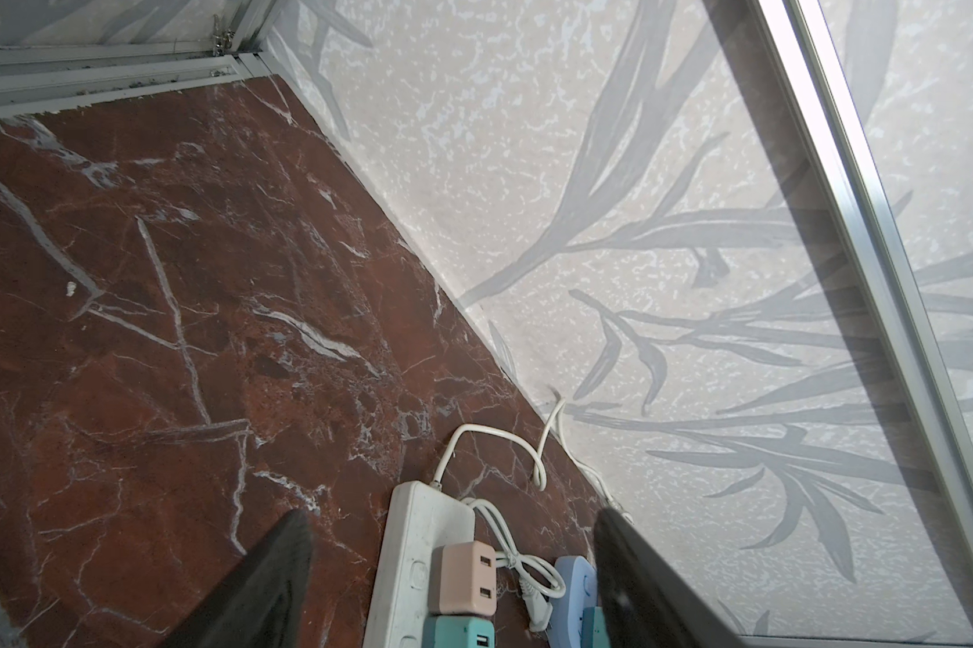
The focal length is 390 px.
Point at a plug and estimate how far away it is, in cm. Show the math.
Pixel: (456, 636)
Opposite edges: (423, 637), (494, 637)
Span in pixels = 494 - 423 = 71 px
Actual span ≈ 5.0 cm
Depth = focal length * actual span / span in pixels = 390 * 5.0 / 71 = 27.5 cm
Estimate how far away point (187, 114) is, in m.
0.326
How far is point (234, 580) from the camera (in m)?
0.071
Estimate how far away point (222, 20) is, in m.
0.423
